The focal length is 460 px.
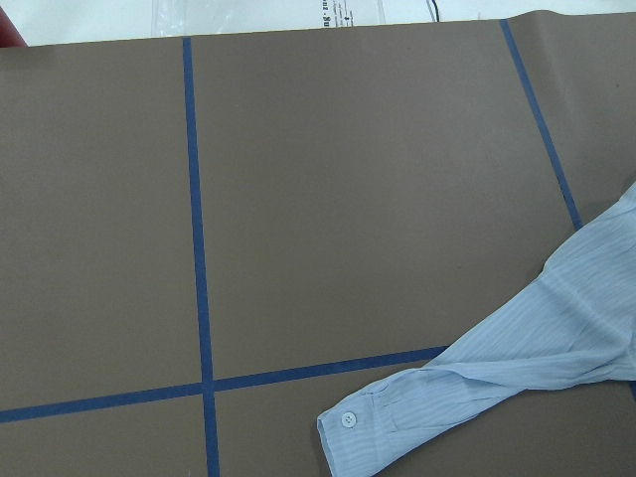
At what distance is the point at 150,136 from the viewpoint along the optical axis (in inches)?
19.47

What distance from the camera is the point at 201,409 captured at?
40.4cm

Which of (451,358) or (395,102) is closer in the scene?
(451,358)

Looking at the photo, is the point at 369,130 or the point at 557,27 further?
the point at 557,27

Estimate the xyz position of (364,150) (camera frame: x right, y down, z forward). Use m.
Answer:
(0.050, -0.100, 0.509)

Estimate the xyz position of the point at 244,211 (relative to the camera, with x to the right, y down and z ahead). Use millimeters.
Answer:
(-75, -31, 473)

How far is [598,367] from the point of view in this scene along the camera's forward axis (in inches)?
17.30

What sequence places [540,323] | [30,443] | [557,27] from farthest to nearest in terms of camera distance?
[557,27]
[540,323]
[30,443]

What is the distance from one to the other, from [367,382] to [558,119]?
382mm

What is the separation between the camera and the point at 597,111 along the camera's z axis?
21.78 inches

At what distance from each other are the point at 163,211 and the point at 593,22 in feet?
1.955

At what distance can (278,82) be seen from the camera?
532 mm

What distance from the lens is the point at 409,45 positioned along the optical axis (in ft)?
1.859

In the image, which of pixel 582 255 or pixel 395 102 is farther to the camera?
pixel 395 102

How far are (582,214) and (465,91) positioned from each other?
0.629 ft

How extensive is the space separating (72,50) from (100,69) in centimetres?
4.4

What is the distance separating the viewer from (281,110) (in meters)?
0.519

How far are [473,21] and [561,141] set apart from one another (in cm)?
19.3

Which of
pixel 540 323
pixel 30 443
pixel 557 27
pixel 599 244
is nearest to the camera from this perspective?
pixel 30 443

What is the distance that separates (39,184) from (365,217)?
13.11 inches

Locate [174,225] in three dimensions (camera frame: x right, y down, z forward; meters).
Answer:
(-0.144, -0.016, 0.462)

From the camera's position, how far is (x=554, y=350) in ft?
1.466

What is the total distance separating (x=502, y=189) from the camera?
50.6cm
